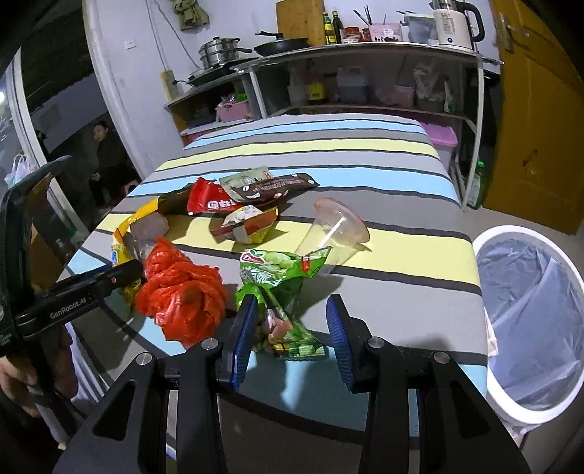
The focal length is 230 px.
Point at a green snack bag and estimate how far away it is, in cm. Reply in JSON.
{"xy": [274, 277], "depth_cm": 11.2}
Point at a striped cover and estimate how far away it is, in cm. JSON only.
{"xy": [412, 285], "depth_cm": 13.2}
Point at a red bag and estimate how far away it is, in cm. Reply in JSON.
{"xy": [183, 295], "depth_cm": 10.5}
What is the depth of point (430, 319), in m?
0.11
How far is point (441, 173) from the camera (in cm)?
21.4
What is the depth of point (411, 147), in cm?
26.9
